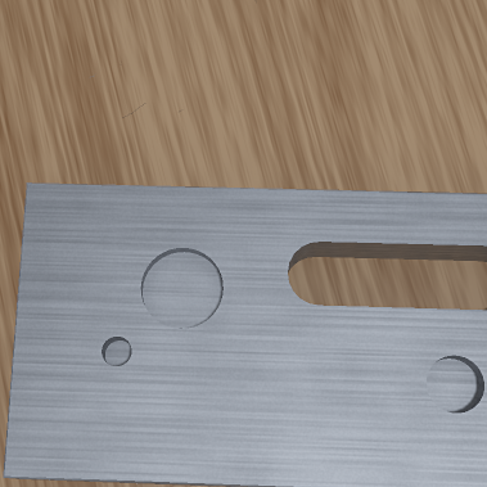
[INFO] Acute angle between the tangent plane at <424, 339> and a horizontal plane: 0 deg
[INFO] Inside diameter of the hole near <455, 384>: 2 cm
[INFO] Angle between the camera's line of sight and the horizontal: 76 deg
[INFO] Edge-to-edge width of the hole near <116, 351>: 1 cm
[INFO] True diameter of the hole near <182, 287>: 3 cm
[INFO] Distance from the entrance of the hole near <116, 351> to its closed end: 1 cm
